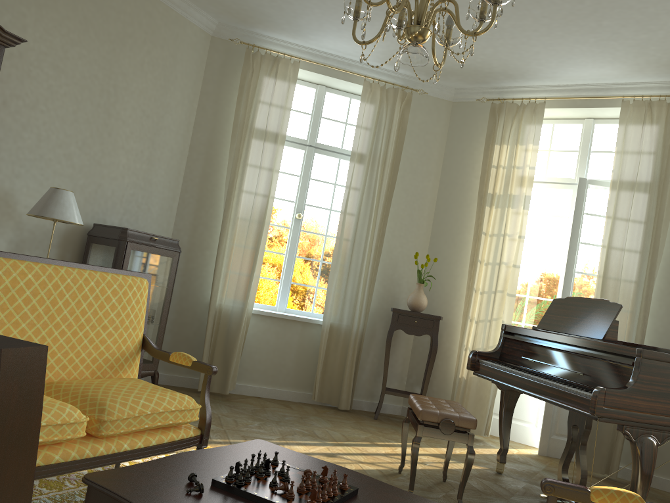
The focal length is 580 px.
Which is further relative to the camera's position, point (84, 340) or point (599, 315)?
point (599, 315)

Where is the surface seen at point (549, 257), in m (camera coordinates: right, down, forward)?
(2.22, 0.06, 6.04)

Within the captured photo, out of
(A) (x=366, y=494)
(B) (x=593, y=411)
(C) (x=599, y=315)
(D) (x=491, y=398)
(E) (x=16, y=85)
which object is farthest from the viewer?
(D) (x=491, y=398)

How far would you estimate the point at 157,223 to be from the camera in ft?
18.2

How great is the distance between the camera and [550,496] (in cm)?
183

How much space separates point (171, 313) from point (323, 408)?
179 centimetres

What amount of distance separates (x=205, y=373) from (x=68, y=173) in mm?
2678

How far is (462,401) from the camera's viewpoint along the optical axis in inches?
225

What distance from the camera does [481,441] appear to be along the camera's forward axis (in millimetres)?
5643

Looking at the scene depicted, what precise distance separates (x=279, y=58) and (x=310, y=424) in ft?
11.6

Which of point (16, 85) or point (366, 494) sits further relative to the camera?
point (16, 85)

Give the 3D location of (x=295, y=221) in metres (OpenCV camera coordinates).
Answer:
(-0.43, -0.32, 6.32)

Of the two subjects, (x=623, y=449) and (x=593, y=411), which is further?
(x=623, y=449)

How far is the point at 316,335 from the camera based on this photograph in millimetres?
6055

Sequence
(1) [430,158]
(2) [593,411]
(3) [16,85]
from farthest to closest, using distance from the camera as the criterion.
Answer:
(1) [430,158] > (3) [16,85] > (2) [593,411]

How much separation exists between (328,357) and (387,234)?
145 cm

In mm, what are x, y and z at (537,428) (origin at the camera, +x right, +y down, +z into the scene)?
(2030, 1770, 5834)

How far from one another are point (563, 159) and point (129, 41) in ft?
14.4

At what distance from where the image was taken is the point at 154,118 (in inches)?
212

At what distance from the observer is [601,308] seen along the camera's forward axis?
3.85 m

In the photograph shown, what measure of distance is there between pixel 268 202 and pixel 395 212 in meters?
1.43

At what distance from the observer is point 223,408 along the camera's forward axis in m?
5.10

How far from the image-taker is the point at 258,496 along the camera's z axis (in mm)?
1772
